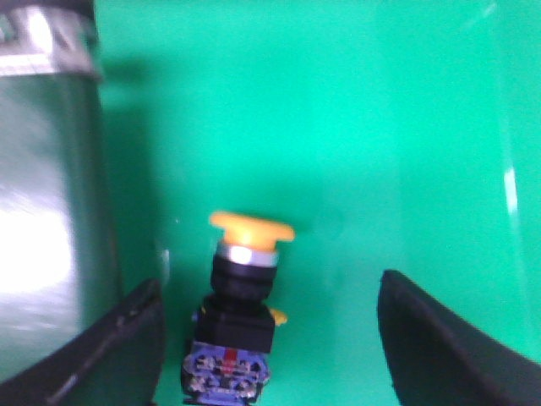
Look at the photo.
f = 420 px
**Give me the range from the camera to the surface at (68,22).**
approx. 5 in

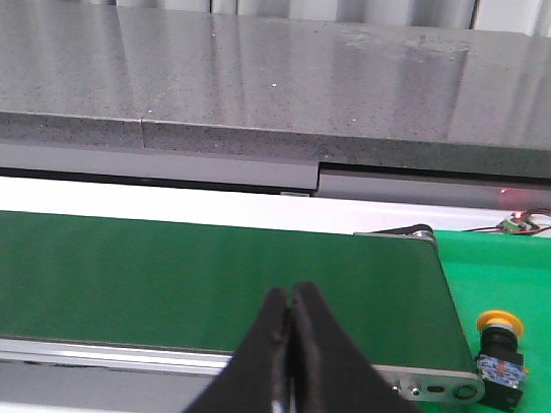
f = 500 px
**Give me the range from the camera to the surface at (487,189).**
approx. 25 in

